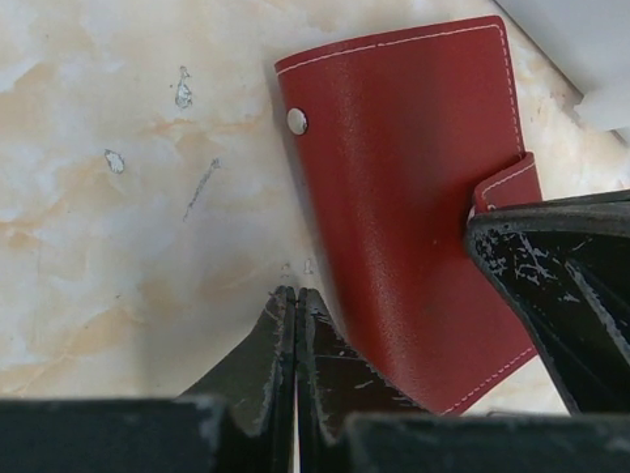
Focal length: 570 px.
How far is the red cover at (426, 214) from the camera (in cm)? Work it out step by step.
Actual span ≈ 10.7 cm
Opposite edges: (386, 32), (469, 405)
Span in pixels = √((469 − 386)² + (405 − 32)²) = 382 px
Distance from the camera = focal length × actual span ÷ span in pixels = 570 × 10.7 ÷ 382 = 16.0 cm
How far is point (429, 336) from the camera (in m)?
0.15
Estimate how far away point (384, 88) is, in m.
0.15
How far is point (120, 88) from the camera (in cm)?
13.6
